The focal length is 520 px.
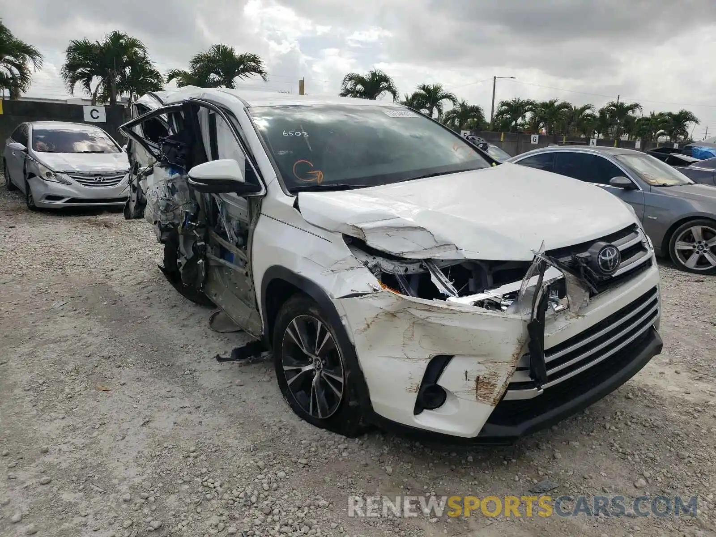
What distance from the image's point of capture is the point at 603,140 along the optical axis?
105ft

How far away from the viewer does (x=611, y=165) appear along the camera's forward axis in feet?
23.4

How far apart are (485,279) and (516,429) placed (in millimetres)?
684

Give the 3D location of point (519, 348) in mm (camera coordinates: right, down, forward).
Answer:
(681, 337, 2211)

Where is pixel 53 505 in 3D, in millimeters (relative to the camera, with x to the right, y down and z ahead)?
(-1455, 1135, 2504)

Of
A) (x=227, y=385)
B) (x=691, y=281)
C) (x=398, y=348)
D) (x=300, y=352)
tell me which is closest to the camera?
(x=398, y=348)

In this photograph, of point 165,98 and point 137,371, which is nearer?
point 137,371

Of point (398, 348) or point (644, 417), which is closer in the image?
point (398, 348)

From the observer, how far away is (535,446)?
286 centimetres

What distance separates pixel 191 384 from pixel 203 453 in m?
0.85

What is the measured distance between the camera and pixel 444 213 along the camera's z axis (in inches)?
104

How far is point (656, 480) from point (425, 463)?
113 centimetres

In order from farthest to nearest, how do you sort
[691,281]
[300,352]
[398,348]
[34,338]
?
[691,281]
[34,338]
[300,352]
[398,348]

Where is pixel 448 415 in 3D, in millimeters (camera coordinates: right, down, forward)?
(406, 660, 2346)

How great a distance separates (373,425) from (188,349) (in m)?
2.01

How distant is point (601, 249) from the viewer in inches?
99.3

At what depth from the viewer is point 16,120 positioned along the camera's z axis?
1553 cm

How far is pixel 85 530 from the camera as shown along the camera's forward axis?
235 centimetres

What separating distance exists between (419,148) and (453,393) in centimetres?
205

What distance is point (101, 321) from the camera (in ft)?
15.5

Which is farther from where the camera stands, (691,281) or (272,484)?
(691,281)

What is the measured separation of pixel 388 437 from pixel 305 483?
56 centimetres

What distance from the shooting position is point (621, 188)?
6883mm
